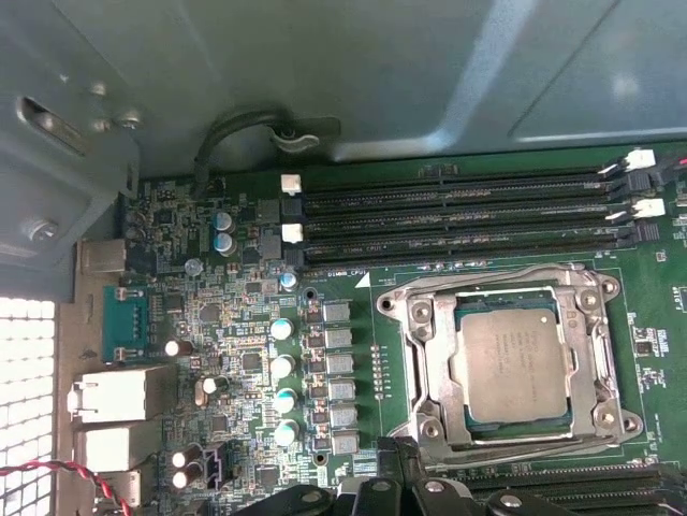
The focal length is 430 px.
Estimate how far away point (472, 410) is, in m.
0.166
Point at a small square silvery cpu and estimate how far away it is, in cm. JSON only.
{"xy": [509, 362], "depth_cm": 16.8}
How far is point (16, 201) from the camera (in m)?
0.106
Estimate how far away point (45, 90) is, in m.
0.106
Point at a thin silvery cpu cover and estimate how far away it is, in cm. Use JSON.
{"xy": [435, 372], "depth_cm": 17.0}
